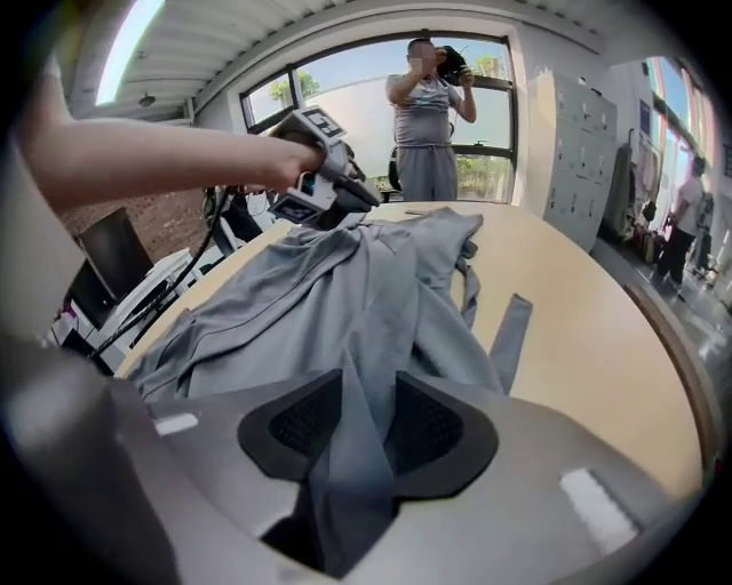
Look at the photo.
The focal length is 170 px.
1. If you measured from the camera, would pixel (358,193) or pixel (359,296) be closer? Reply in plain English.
Pixel (359,296) sits closer.
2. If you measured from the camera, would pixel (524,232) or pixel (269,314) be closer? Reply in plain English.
Pixel (269,314) sits closer.
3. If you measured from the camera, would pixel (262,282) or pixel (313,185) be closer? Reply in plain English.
Pixel (313,185) sits closer.
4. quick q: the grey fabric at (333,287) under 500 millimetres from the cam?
Yes.
